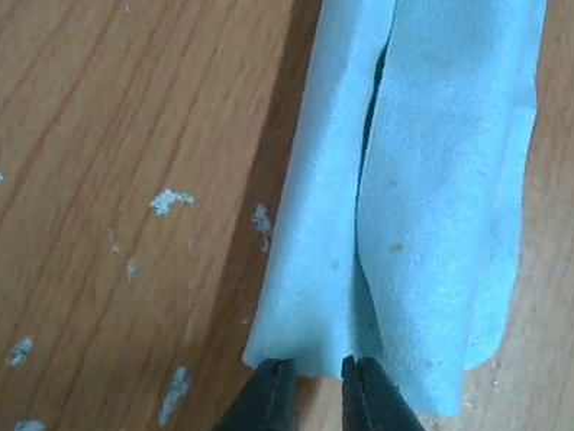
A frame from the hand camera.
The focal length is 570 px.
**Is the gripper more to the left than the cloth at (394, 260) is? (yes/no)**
Yes.

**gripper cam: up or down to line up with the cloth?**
Up.

